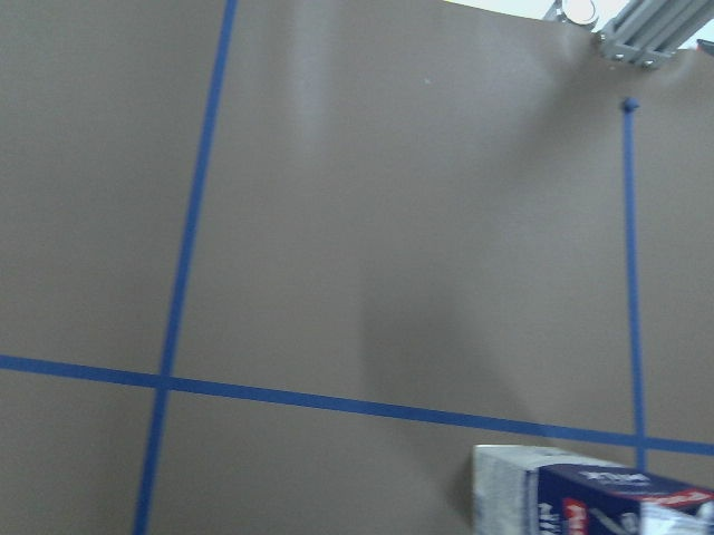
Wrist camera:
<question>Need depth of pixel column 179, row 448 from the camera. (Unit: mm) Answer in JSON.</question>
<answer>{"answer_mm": 396}</answer>
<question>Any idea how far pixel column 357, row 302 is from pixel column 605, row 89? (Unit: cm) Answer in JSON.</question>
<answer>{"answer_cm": 34}</answer>
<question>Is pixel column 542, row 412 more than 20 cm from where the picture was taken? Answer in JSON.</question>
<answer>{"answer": true}</answer>
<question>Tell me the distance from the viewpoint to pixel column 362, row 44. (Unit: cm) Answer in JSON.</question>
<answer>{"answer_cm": 49}</answer>
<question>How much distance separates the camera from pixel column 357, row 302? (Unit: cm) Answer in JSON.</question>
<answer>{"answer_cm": 44}</answer>
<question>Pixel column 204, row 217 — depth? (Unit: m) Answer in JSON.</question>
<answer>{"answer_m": 0.44}</answer>
